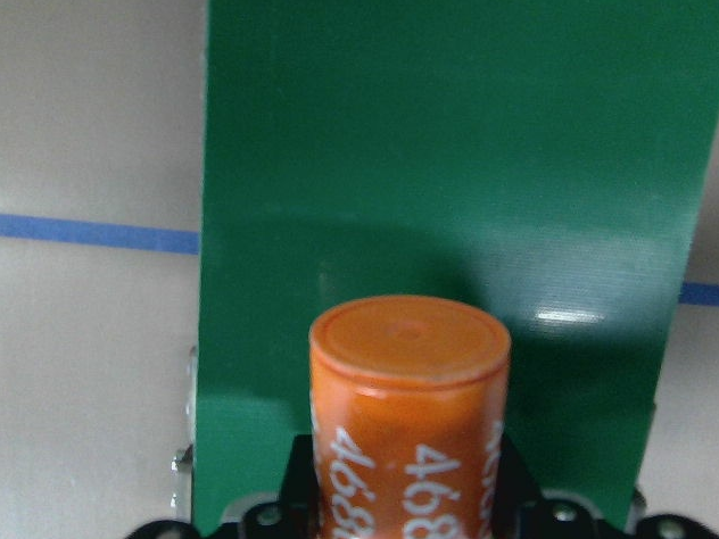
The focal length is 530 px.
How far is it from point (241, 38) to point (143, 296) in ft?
0.450

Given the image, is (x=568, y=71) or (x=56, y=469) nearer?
(x=568, y=71)

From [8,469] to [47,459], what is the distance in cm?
2.0

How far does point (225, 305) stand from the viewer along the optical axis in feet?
0.532

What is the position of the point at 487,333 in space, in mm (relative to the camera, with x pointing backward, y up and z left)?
(-122, -15, -30)

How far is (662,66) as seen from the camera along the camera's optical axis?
14.8cm

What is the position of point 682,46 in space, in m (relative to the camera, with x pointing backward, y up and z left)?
(-0.148, 0.064, -0.092)

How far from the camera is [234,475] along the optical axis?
0.582 feet

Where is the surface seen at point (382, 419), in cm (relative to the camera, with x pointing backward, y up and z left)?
(-10.8, -3.1, -0.5)

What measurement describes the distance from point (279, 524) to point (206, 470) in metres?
0.078

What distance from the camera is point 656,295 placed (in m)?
0.163

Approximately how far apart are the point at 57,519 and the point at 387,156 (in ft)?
0.827

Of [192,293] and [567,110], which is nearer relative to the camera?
[567,110]

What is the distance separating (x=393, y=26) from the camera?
14.7cm

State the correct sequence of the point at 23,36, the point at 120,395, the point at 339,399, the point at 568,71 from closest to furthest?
the point at 339,399 → the point at 568,71 → the point at 23,36 → the point at 120,395

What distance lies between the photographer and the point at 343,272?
16.1 cm

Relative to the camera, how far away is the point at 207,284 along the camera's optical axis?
16.0 cm

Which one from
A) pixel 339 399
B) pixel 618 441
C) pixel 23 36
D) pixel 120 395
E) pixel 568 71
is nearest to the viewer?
pixel 339 399

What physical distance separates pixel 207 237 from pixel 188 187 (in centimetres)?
8.2

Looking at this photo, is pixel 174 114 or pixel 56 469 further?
pixel 56 469

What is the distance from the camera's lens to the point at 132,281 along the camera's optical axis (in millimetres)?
239

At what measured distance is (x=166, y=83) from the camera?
0.220m

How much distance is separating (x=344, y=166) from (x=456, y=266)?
1.79 inches
